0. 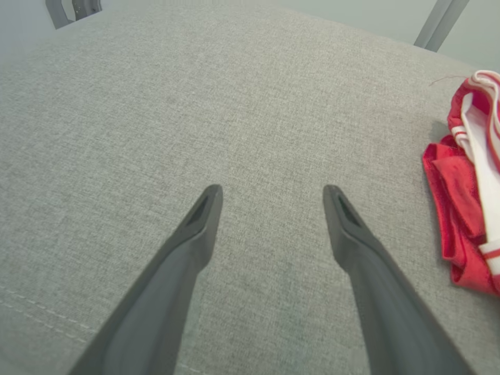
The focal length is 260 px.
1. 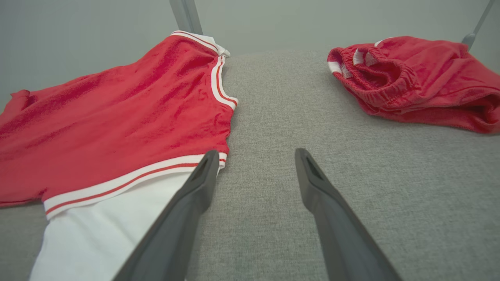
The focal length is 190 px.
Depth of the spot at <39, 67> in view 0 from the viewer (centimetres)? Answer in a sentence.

The spot at <39, 67> in view 0 lies at roughly 22 cm from the camera.

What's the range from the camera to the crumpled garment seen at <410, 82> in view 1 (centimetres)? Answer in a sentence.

The crumpled garment seen at <410, 82> in view 1 has a depth from the camera of 16 cm.

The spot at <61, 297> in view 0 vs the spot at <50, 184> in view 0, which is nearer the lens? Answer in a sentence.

Looking at the spot at <61, 297> in view 0 and the spot at <50, 184> in view 0, what sits nearer the lens is the spot at <61, 297> in view 0.

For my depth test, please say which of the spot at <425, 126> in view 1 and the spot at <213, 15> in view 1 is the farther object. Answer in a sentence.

Comparing the spot at <213, 15> in view 1 and the spot at <425, 126> in view 1, the more distant object is the spot at <213, 15> in view 1.

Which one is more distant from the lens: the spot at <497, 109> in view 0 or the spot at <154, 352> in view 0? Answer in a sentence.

Out of the spot at <497, 109> in view 0 and the spot at <154, 352> in view 0, the one further from the camera is the spot at <497, 109> in view 0.

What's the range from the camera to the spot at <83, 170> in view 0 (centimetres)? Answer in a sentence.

The depth of the spot at <83, 170> in view 0 is 16 cm.

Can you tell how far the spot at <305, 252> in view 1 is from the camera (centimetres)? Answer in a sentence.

The estimated depth of the spot at <305, 252> in view 1 from the camera is 13 cm.

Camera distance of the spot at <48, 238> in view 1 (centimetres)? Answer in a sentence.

The spot at <48, 238> in view 1 sits 15 cm from the camera.

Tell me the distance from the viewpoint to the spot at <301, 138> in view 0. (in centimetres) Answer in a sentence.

Relative to the camera, the spot at <301, 138> in view 0 sits at a depth of 19 cm.

